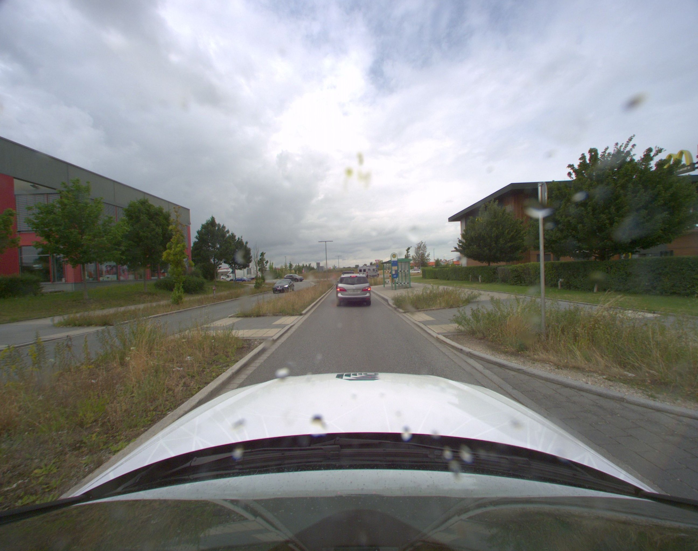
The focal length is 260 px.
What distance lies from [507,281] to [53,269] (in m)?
43.0

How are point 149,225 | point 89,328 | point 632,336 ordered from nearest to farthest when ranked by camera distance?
point 632,336 → point 89,328 → point 149,225

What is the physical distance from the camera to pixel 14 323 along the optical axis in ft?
37.4

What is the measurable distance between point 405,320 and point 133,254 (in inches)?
887

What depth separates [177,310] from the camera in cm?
1414

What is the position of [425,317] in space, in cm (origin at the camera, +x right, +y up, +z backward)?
(240, -144, -880)

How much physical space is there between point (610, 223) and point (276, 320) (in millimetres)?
13793

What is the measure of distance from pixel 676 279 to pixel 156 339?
608 inches

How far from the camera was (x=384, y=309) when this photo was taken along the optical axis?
11.4 m

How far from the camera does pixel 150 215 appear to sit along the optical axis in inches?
871

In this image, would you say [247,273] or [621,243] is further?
[247,273]

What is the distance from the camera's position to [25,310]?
13.9 meters

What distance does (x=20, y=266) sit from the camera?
19606 mm

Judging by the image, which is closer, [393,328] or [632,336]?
[632,336]

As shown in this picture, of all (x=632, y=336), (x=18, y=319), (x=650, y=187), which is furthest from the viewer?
(x=18, y=319)

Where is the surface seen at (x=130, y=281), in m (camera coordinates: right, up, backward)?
(-25.07, -0.83, -29.34)

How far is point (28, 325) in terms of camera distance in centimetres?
1096

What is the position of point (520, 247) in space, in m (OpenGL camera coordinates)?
(13.27, 2.06, -20.76)

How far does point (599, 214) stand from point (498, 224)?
10.7 m

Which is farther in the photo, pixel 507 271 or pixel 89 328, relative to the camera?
pixel 507 271

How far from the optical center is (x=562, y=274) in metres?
13.7

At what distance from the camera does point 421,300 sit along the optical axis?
35.8ft

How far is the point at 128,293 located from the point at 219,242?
1433 centimetres
